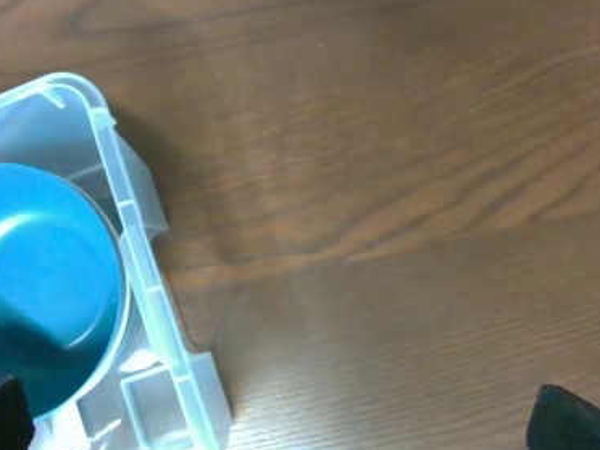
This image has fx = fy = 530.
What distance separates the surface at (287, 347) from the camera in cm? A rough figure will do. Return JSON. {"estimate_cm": 41}
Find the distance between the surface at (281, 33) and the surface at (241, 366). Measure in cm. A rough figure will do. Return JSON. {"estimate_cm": 27}
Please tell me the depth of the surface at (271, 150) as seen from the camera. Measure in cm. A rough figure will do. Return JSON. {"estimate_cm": 42}
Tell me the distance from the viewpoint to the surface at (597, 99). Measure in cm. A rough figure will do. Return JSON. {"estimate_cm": 42}
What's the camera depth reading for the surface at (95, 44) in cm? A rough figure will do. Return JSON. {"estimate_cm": 44}
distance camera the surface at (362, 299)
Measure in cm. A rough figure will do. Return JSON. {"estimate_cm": 41}
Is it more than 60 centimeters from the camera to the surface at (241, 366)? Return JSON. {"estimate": false}
